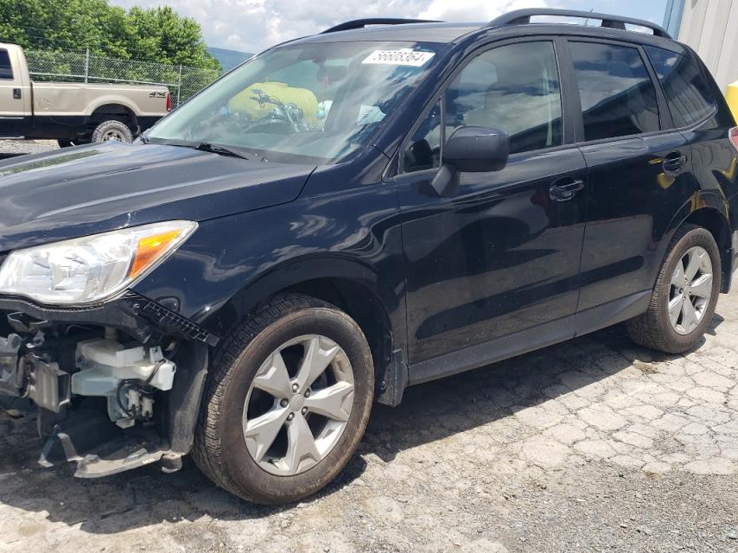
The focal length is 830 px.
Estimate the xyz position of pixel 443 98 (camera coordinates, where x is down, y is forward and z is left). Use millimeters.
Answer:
(-768, 3587, -322)

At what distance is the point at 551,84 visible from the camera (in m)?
4.12

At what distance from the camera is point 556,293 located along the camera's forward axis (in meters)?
4.08

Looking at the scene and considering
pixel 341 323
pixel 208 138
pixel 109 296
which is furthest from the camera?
pixel 208 138

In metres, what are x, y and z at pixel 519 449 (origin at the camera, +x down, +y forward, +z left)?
(0.79, 3.82, -0.68)

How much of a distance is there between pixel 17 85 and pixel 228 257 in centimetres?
1234

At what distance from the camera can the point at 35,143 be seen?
1668 centimetres

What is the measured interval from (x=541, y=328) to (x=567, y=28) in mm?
1575

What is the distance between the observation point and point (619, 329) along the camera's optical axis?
555 centimetres

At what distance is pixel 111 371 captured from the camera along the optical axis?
2.67 metres

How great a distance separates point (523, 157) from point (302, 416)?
5.33 ft

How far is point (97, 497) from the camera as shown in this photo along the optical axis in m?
3.14

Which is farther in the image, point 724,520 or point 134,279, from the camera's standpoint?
point 724,520

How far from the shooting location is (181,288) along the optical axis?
2707 millimetres

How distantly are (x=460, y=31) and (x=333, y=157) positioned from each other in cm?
104

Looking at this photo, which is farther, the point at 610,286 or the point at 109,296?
the point at 610,286

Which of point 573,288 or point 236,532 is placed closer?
point 236,532

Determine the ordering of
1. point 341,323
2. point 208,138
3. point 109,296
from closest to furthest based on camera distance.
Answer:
point 109,296, point 341,323, point 208,138

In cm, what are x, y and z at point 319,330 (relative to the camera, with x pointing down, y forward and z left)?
(20, 306, 18)

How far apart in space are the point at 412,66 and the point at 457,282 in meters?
0.98

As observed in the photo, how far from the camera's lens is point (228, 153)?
355 centimetres

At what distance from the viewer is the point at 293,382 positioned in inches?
120

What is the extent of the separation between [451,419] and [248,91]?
6.32 ft
